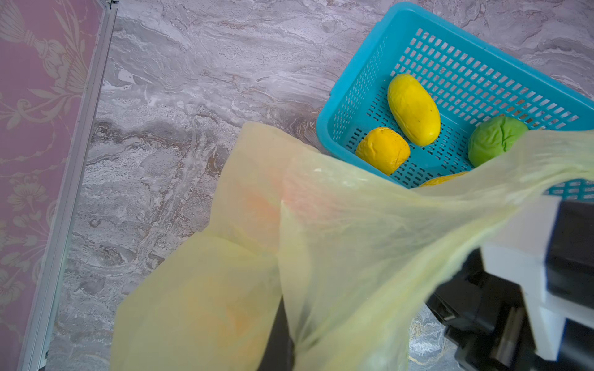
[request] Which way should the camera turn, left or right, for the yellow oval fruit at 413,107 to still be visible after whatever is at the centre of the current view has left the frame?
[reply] right
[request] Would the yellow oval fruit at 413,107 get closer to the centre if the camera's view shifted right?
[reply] yes
